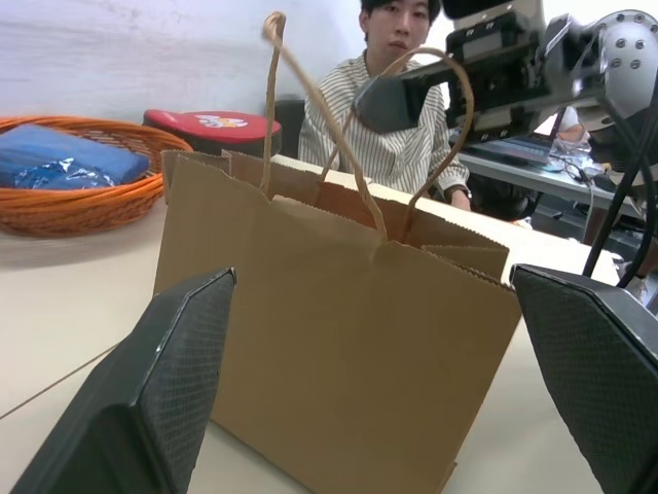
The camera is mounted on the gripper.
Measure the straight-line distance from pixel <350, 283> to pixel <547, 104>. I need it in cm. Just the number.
14.8
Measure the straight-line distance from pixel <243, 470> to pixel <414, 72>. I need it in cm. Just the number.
25.6
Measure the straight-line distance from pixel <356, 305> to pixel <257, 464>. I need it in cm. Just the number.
12.9
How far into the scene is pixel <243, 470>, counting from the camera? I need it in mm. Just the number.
241
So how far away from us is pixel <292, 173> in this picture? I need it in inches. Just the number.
11.9
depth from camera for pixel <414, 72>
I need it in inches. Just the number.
9.2
